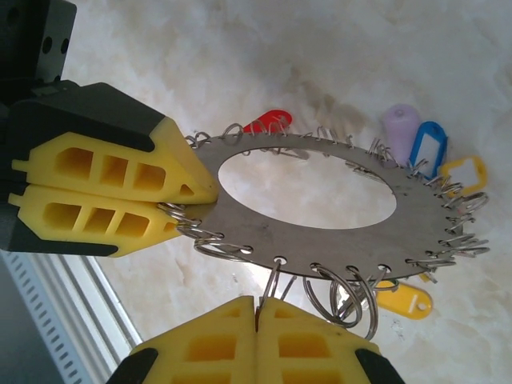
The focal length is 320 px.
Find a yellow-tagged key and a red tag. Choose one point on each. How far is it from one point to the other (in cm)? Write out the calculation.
Yellow-tagged key: at (410, 302), depth ≈ 22.5 cm
Red tag: at (276, 120), depth ≈ 25.5 cm
Gap across the image ≈ 16.7 cm
Depth gap = 25.5 − 22.5 = 3.0 cm
Total distance = √(gap across the image² + depth gap²) = √(16.7² + 3.0²) = 17.0 cm
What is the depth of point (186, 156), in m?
0.121
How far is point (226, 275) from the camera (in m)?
0.278
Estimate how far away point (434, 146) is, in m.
0.216
